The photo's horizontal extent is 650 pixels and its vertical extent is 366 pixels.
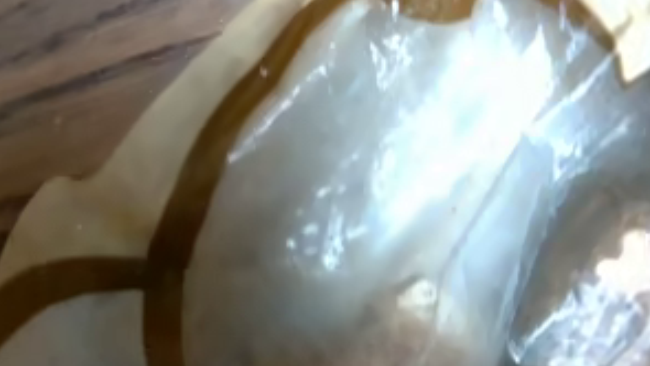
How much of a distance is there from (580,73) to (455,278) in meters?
0.036

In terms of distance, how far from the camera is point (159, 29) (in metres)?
0.107

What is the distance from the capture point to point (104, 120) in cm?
10.7

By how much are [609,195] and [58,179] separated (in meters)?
0.083

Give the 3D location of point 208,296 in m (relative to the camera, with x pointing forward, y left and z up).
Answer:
(0.093, 0.015, -0.015)

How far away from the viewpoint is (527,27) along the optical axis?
0.347 feet

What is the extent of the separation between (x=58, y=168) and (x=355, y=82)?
46mm

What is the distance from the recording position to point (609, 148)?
112 millimetres

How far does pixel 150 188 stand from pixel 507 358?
56mm

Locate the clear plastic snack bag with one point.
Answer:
[338, 243]

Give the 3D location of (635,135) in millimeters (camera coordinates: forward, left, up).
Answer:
(113, -48, 7)

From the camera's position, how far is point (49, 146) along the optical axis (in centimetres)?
10.6

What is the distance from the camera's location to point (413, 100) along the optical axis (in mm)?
101

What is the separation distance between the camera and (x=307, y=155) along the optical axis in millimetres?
98

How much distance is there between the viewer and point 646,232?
0.358 ft
